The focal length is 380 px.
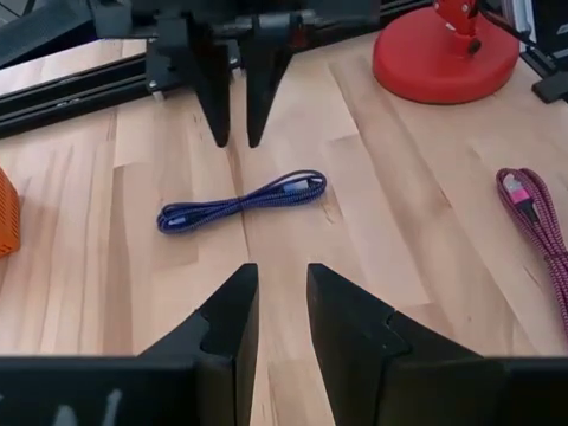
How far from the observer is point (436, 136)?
39.9cm

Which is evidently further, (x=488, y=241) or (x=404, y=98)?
(x=404, y=98)

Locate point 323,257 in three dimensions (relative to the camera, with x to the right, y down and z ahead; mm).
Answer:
(34, 39, 339)

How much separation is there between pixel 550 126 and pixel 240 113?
1.040 ft

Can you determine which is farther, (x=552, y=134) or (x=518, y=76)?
(x=518, y=76)

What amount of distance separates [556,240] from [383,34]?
11.57 inches

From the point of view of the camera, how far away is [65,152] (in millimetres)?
469

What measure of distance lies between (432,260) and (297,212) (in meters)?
0.12

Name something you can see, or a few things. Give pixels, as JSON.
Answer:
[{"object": "straight blue USB cable", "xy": [241, 204]}]

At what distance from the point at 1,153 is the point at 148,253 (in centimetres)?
30.5

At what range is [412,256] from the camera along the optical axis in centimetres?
32.9

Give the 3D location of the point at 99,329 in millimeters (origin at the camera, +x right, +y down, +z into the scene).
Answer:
(-164, 104, 326)

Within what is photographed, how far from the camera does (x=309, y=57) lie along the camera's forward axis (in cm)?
50.5

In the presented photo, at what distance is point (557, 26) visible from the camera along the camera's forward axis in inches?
21.83

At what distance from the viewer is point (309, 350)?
0.972 ft

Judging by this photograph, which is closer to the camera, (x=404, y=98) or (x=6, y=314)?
(x=6, y=314)

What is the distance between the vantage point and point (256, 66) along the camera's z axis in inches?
9.37

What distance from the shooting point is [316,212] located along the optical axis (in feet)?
1.20
